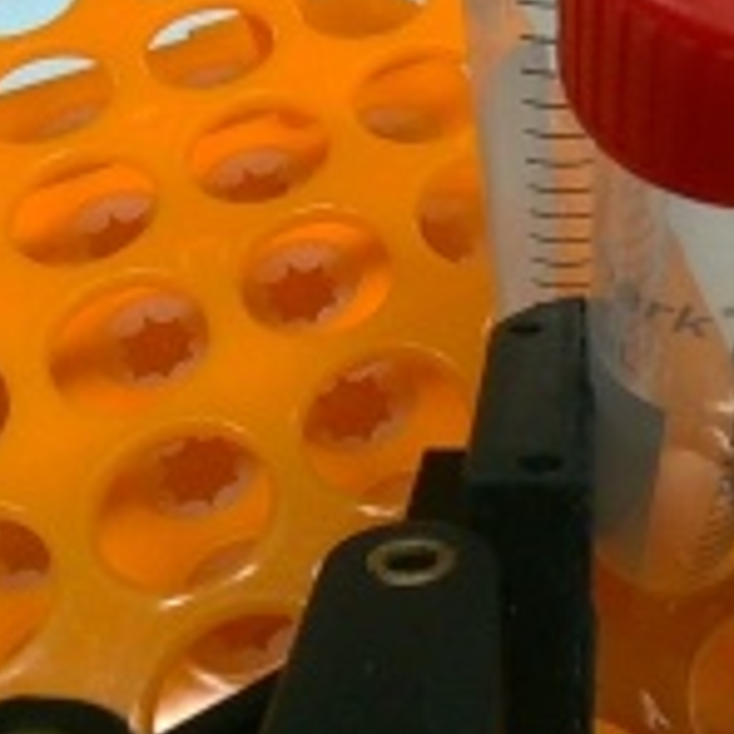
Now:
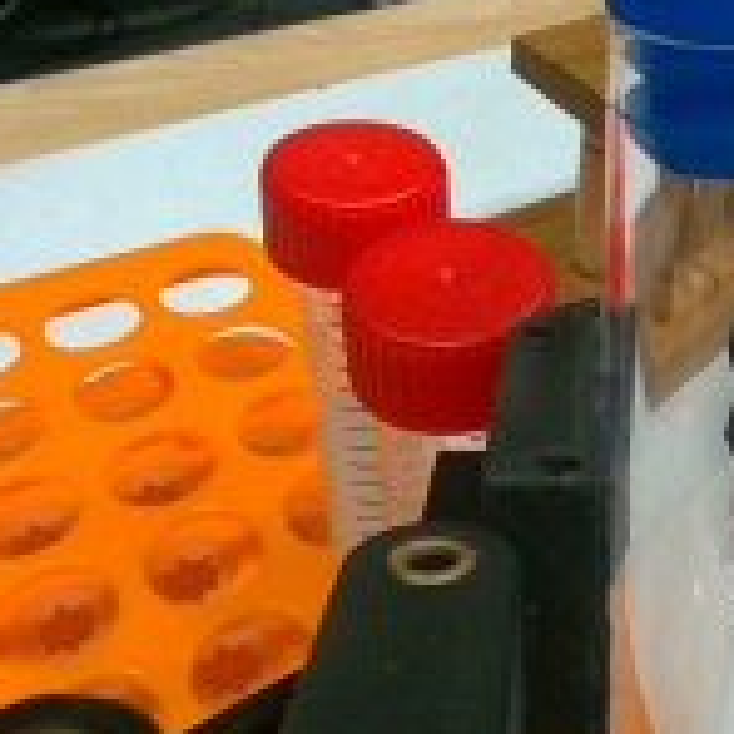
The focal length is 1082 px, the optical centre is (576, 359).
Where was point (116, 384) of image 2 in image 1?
[199, 39]
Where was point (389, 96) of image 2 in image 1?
out of view
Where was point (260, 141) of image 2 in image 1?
out of view
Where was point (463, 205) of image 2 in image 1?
out of view
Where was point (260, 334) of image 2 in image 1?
out of view
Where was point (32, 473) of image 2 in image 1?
[95, 153]
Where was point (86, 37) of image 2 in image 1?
out of view
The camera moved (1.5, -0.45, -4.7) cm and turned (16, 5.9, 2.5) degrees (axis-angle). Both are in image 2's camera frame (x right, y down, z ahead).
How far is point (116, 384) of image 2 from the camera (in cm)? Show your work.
In image 1: (199, 39)
Lens distortion: small
With the camera's turn undone = (199, 39) rotated by (-16, -5.9, -2.5) degrees = (79, 363)
Disparity in x = 79 - 116 = -37 px
Pixels from centre = 79 - 576 = -497 px
Depth = (focal length * move right - pixels from centre * move ahead) / disparity = (1082 * 1.5 - (-497) * (-4.7)) / (-37) = (1623 - 2335.9) / (-37) = -712.9 / (-37) = 19.3 cm
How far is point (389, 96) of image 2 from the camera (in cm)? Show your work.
In image 1: out of view, so can't triangulate
Depth: about 38.9 cm
